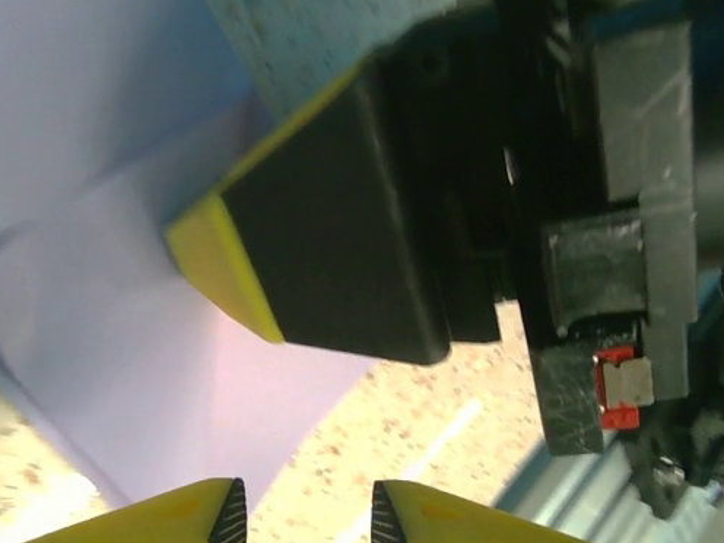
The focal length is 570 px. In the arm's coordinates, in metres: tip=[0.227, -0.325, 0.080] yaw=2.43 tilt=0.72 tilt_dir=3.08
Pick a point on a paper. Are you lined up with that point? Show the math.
Paper: at (126, 343)
Where the gripper would land, going straight down: (162, 415)
Gap right in the image ≈ -0.009 m
Gap up in the image ≈ 0.020 m
Image right, in the arm's axes = (cos(yaw), sin(yaw)) = (cos(2.43), sin(2.43)) = (-0.757, 0.653)
Image up, in the arm's axes = (-sin(yaw), cos(yaw)) = (-0.653, -0.757)
Move = gap right * image right + gap up * image up = -0.009 * (-0.757, 0.653) + 0.020 * (-0.653, -0.757) = (-0.006, -0.021) m
Target = tip + move = (0.227, -0.325) + (-0.006, -0.021) = (0.221, -0.346) m
Distance to move = sqrt((-0.006)^2 + (-0.021)^2) = 0.022 m
Lined up (within 0.02 m)? 0.022 >= 0.02, so no
